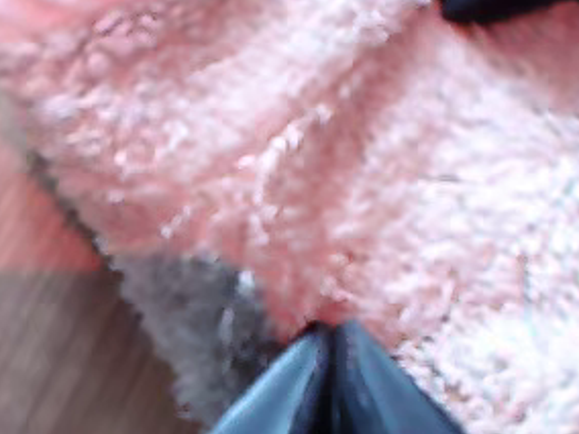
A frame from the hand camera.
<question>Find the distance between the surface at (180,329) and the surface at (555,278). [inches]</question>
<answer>2.1in.</answer>
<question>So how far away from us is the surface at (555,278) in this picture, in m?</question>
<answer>0.135m.</answer>
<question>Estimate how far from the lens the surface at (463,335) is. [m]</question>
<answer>0.129m.</answer>
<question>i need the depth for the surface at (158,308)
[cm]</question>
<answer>12.6cm.</answer>
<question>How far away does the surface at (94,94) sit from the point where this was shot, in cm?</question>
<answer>11.6cm.</answer>
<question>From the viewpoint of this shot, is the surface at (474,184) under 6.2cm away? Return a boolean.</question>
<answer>False</answer>
